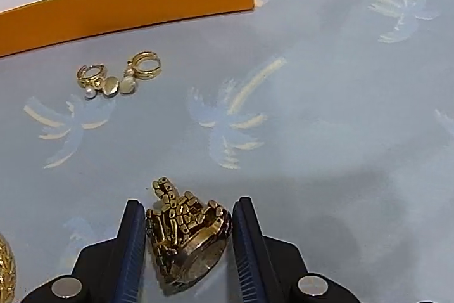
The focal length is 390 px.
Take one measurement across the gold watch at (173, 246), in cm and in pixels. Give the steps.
Actual span: about 3.0 cm
Opposite edges: (159, 276), (197, 198)
Apparent span = sqrt((197 - 159)^2 + (276 - 198)^2) = 87 px
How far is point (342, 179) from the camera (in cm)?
13.4
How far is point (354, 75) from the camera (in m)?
0.157
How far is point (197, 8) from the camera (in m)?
0.192
